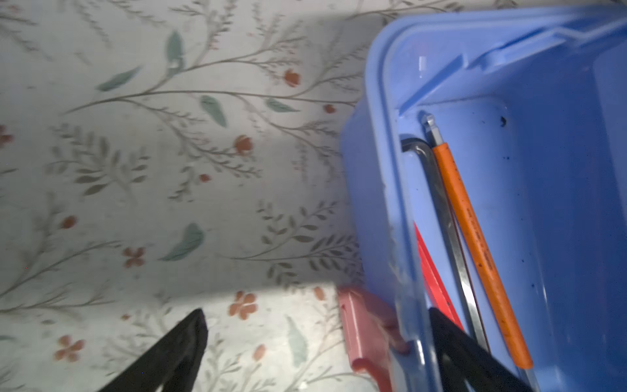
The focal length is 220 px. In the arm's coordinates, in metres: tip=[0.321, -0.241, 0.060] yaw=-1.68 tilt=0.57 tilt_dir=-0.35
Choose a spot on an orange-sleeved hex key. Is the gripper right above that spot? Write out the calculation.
Orange-sleeved hex key: pixel (454, 184)
Spot straight below the gripper: (300, 287)
Gap right in the picture ≈ 0.104 m
Gap up in the picture ≈ 0.063 m
Picture right, in the arm's axes = (cos(yaw), sin(yaw)) = (cos(-1.68), sin(-1.68)) = (-0.109, -0.994)
Picture up, in the arm's axes = (-sin(yaw), cos(yaw)) = (0.994, -0.109)
Move = gap right × picture right + gap up × picture up = 0.104 × (-0.109, -0.994) + 0.063 × (0.994, -0.109) = (0.051, -0.110) m
Target = tip + move = (0.321, -0.241) + (0.051, -0.110) = (0.372, -0.351) m
Distance to move = √(0.051² + (-0.110)²) = 0.121 m
Lined up (within 0.02 m)? 0.121 ≥ 0.02, so no
